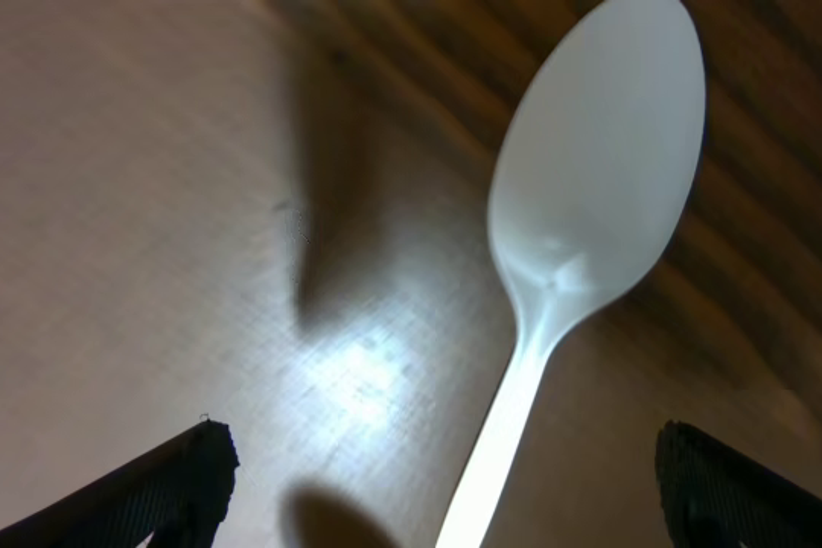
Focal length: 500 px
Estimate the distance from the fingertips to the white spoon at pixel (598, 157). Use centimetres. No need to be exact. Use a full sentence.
The gap between the jaw tips and the white spoon at pixel (598, 157) is about 7 cm.

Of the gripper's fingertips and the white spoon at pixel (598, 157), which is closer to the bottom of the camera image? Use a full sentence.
The gripper's fingertips are nearer the bottom of the camera image than the white spoon at pixel (598, 157).

